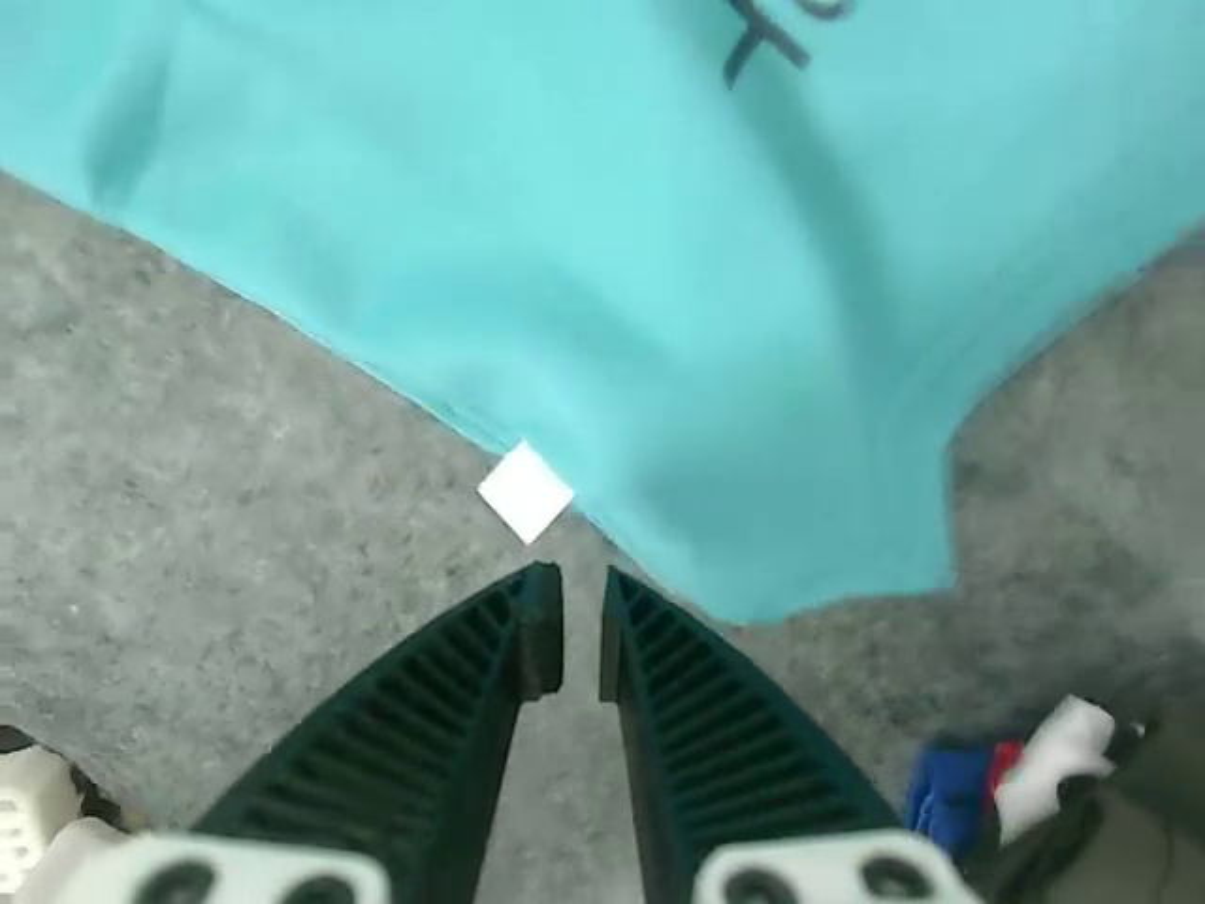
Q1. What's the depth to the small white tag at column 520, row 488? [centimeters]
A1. 18.0 centimeters

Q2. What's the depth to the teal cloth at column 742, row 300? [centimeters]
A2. 15.8 centimeters

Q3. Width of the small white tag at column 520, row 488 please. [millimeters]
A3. 17 millimeters

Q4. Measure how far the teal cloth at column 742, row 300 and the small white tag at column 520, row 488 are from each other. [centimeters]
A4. 6.1 centimeters

